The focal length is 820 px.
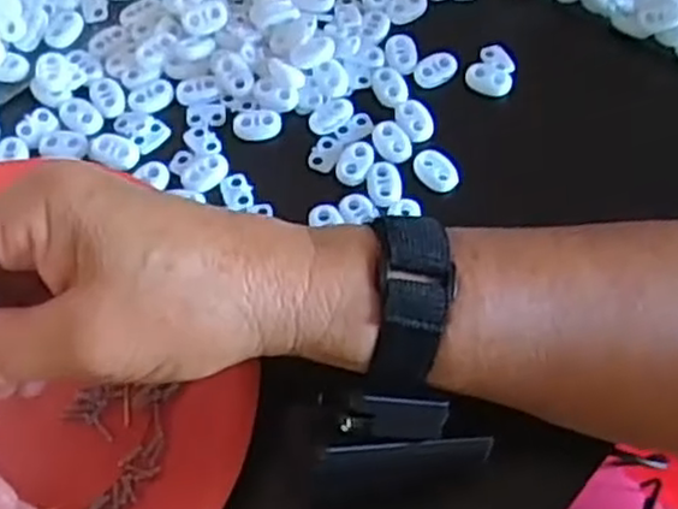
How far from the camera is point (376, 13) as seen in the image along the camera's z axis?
0.417 metres

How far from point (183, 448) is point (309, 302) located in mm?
103

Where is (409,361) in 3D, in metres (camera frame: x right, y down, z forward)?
(0.023, 0.035, 0.269)

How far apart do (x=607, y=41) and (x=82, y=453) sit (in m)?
0.319

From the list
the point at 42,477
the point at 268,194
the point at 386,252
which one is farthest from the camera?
the point at 268,194

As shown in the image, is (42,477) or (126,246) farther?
(42,477)

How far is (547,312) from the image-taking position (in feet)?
0.878

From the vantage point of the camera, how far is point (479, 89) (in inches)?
15.68

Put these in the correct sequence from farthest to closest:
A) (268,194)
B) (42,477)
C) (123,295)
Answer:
(268,194) → (42,477) → (123,295)

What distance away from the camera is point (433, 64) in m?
0.401

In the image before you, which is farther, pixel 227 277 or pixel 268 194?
pixel 268 194

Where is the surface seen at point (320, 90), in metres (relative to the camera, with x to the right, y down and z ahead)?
(-0.009, -0.079, 0.395)

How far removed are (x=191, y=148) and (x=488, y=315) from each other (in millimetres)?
184

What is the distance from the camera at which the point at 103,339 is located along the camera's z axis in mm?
236

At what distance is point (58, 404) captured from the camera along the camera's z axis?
33.5cm

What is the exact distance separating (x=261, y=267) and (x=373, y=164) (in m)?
0.140

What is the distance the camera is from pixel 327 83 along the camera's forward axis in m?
0.396

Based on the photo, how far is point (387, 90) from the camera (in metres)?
0.397

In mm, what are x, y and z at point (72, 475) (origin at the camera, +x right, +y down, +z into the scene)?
(-104, 87, 324)

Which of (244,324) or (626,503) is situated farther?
(626,503)

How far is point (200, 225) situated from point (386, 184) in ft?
0.452

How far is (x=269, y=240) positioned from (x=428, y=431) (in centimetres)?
8.5

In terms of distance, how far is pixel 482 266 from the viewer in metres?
0.271
